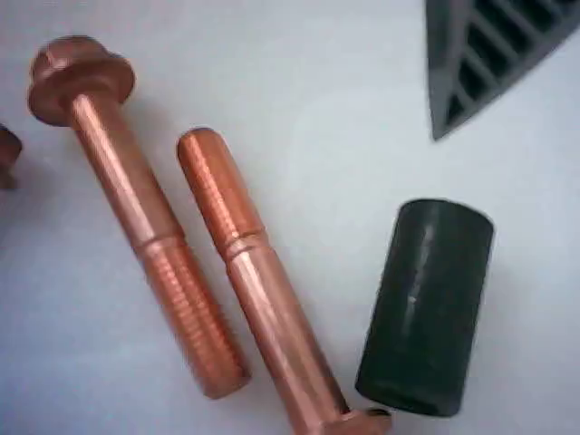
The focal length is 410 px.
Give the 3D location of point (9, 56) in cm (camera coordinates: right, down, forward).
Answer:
(-10.0, -5.7, 14.6)

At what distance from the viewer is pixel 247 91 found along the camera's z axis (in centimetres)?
15.1

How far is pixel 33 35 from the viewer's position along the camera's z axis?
145 mm

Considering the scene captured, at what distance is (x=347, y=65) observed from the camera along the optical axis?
0.488 feet

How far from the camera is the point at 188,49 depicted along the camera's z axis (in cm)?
14.8

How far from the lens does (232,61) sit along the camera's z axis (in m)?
0.149

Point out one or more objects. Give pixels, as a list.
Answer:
- loose sleeve (426, 307)

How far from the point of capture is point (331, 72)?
150 mm

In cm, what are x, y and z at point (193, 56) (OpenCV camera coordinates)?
(-3.5, -5.8, 14.9)

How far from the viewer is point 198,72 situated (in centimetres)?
14.9

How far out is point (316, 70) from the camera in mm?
149
